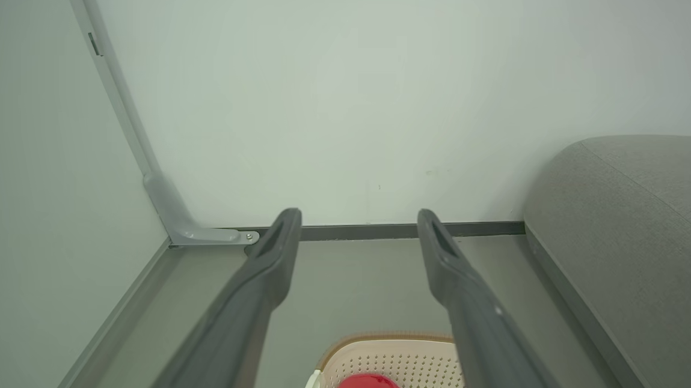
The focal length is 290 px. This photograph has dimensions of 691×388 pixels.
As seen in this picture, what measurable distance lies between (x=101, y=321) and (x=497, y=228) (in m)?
0.908

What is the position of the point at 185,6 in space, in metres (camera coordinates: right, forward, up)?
(-0.269, 0.506, 0.317)

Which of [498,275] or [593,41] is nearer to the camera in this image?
[593,41]

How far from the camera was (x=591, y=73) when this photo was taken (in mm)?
552

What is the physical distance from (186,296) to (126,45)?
0.519m

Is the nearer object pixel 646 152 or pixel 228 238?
pixel 646 152

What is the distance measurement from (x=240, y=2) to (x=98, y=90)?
0.295 metres

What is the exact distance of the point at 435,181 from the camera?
27.71 inches

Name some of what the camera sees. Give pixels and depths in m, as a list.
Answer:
- basket (391, 357): 0.441 m

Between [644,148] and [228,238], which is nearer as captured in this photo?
[644,148]

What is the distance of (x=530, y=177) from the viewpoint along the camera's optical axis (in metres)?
0.696

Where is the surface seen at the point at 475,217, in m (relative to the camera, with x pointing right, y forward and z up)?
(0.349, 0.770, -0.064)

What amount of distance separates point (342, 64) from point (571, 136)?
0.525m

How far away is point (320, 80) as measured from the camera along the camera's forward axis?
57.4cm

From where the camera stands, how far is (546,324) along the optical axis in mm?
581

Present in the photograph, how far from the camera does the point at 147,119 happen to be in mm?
618

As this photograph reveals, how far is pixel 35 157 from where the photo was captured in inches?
16.19

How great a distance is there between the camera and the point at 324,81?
57.4 centimetres
